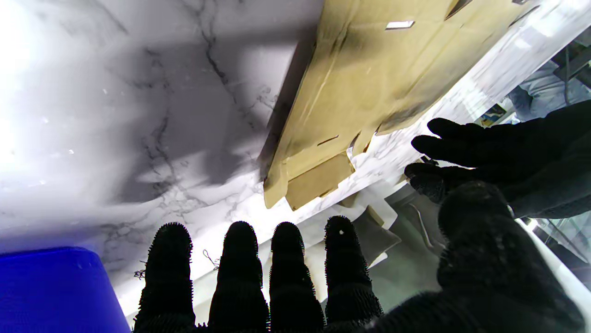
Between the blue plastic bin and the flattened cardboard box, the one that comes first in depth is the blue plastic bin.
